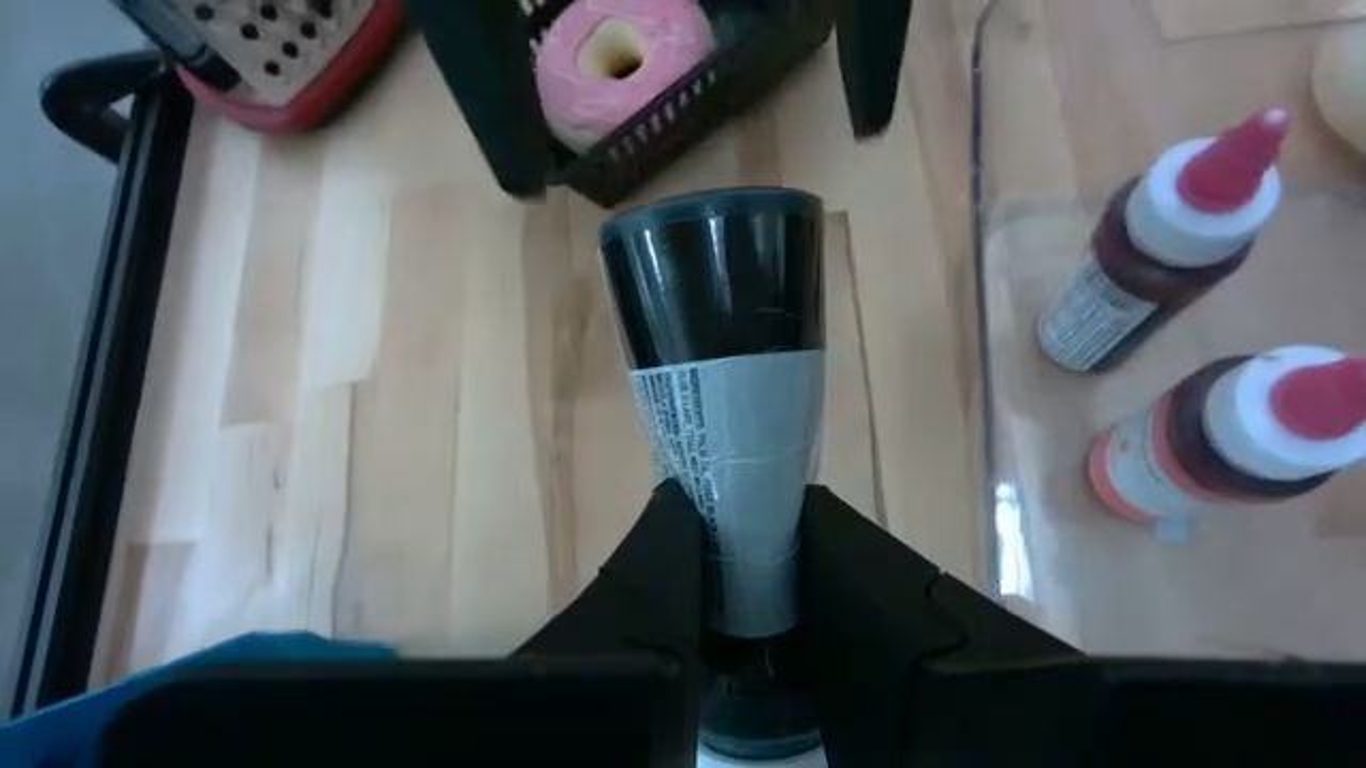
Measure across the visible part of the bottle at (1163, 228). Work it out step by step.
Real span: about 3.3 cm
Endpoints: (1128, 184), (1211, 287)
Span in pixels = sqrt((1211 - 1128)^2 + (287 - 184)^2) = 132 px
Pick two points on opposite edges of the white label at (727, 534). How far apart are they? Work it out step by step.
Real span: about 3.6 cm
Endpoints: (727, 359), (727, 632)
Span in pixels = 632 - 359 = 273 px
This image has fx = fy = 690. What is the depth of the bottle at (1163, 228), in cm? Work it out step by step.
Distance from the camera = focal length * real span / span in pixels = 690 * 3.3 / 132 = 17.2 cm
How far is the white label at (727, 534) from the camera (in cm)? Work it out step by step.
Distance from the camera = focal length * real span / span in pixels = 690 * 3.6 / 273 = 9.1 cm
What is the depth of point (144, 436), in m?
0.344
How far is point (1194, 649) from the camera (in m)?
0.218
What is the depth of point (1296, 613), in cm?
21.4
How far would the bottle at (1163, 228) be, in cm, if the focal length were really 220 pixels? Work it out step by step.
Distance from the camera = focal length * real span / span in pixels = 220 * 3.3 / 132 = 5.5 cm
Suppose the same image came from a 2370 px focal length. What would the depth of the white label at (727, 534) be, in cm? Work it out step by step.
Distance from the camera = focal length * real span / span in pixels = 2370 * 3.6 / 273 = 31.3 cm
